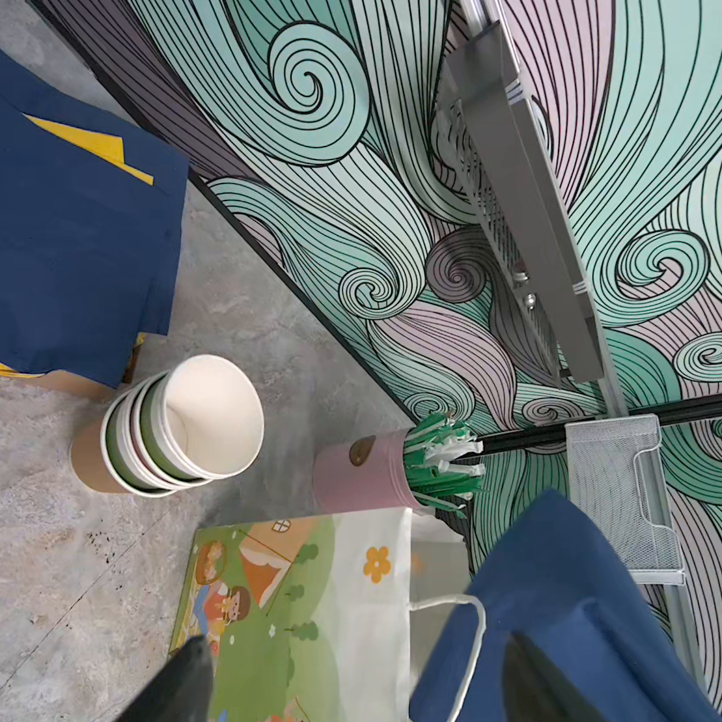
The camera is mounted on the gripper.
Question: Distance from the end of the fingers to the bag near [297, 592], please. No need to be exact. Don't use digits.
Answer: Twenty-nine centimetres.

